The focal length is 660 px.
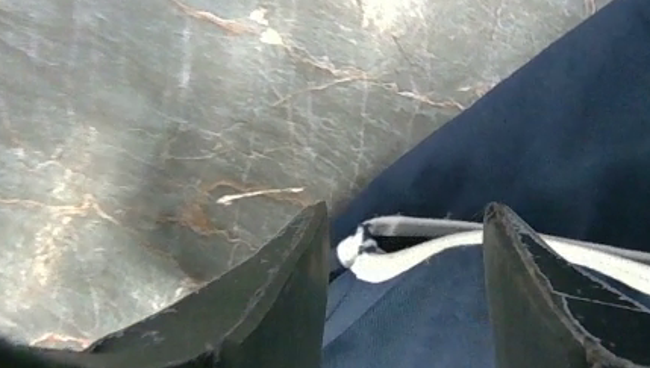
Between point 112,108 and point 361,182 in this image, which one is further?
point 112,108

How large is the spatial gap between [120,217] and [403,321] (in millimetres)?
114

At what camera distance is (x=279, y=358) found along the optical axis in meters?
0.086

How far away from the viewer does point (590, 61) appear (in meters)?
0.160

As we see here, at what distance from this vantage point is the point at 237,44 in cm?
20.7

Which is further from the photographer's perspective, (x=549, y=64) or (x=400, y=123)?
(x=400, y=123)

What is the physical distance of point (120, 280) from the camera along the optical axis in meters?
0.266

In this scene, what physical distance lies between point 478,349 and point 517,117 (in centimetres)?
7.5

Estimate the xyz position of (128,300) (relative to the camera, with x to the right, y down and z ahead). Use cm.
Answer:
(-7.5, 4.5, 26.8)

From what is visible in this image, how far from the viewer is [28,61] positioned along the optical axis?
247 mm

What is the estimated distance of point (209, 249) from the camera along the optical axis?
0.791 ft

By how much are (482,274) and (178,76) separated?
0.117m

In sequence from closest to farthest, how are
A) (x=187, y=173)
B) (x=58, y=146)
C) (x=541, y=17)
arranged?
(x=541, y=17) < (x=187, y=173) < (x=58, y=146)

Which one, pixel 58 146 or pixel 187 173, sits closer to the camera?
pixel 187 173

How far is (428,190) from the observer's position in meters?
0.190

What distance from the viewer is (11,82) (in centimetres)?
25.4

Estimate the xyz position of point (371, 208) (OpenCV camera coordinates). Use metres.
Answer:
(0.015, 0.007, 0.201)

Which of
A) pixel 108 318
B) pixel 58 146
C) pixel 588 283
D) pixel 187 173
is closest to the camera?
pixel 588 283

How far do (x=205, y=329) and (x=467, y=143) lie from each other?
116 millimetres

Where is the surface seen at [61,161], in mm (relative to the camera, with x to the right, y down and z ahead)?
(-96, -9, 257)

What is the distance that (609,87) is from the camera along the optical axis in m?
0.160
